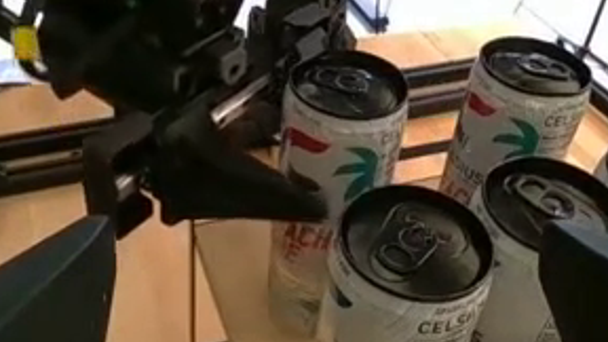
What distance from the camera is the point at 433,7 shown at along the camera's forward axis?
9.635ft

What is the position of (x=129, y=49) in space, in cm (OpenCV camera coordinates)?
(-9.1, -6.4, 35.2)

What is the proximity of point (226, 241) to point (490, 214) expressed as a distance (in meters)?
0.223

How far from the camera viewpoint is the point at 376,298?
22.6 cm

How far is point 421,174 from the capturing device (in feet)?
2.428

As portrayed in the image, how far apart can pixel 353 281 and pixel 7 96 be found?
0.657 m

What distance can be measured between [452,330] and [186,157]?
0.143 meters

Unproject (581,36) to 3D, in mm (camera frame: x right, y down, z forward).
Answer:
(1150, -559, 2841)

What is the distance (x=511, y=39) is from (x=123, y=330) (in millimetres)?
378

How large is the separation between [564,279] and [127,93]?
29.0 centimetres

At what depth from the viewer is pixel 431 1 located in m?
2.989

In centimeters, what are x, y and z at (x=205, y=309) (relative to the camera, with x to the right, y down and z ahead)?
(-8.2, 11.4, 57.5)

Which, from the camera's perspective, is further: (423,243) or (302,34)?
(302,34)

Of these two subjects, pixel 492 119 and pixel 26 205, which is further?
pixel 26 205

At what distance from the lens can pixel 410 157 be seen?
76.0 cm

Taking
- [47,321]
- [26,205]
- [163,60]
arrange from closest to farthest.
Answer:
[47,321] → [163,60] → [26,205]

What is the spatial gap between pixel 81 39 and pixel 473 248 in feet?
0.776

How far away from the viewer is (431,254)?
9.32 inches

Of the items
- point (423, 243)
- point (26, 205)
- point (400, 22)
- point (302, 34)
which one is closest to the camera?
point (423, 243)

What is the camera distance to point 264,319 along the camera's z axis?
39.9cm

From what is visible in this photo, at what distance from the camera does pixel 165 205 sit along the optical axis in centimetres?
33.0

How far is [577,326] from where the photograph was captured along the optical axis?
99 mm

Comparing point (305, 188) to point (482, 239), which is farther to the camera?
point (305, 188)
